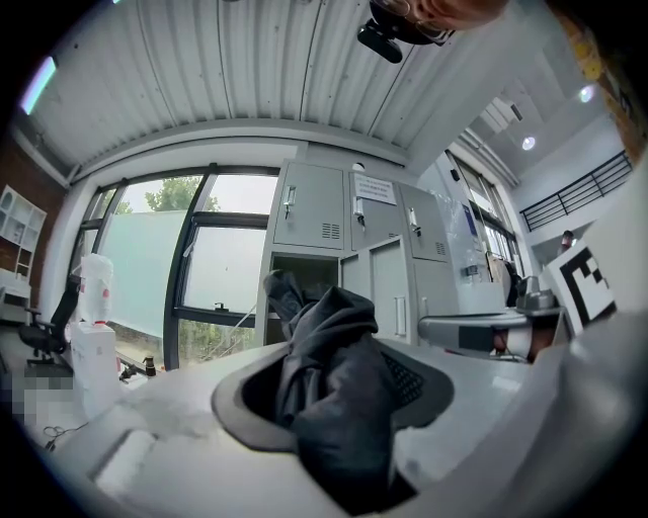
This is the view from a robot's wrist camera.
> Is it the case that pixel (234, 181) is closer to the camera than pixel (334, 367)? Return JSON.
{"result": false}
> Give the depth of the umbrella located at (334, 385) relative to the camera. I need it in inches. Return JSON.
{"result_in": 2.6}
> Let me know the depth of pixel (300, 146). I need it in inches. Return JSON.
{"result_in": 47.9}
> Say the depth of pixel (413, 187). I need it in inches. Return JSON.
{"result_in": 29.4}
> Report the depth value at pixel (324, 338). I need it in inches. Return JSON.
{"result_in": 3.4}
> Say the depth of pixel (235, 154). I need it in inches. Return JSON.
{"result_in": 48.5}
